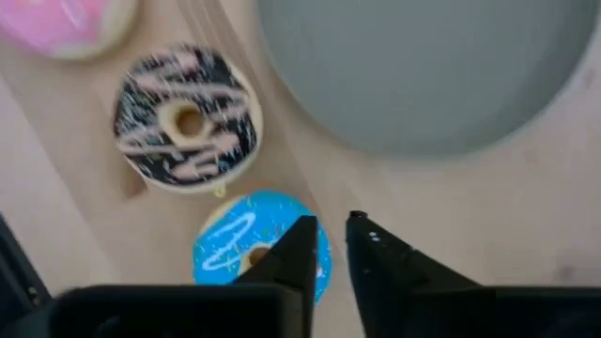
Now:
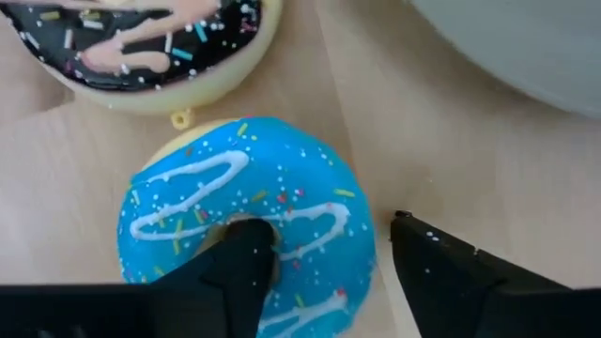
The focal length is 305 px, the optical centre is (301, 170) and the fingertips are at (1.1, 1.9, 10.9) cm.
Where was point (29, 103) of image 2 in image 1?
[121, 194]
